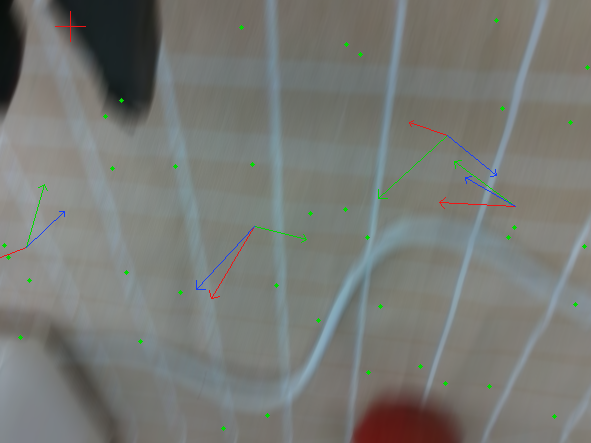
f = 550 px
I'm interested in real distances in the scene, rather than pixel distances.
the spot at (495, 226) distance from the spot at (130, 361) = 29.5 centimeters
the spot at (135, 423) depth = 50.9 centimeters
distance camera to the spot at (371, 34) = 21.5 centimeters
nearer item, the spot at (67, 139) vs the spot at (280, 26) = the spot at (280, 26)
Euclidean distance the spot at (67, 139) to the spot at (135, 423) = 32.4 centimeters
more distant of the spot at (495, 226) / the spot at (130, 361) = the spot at (130, 361)
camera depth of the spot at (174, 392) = 45.3 centimeters
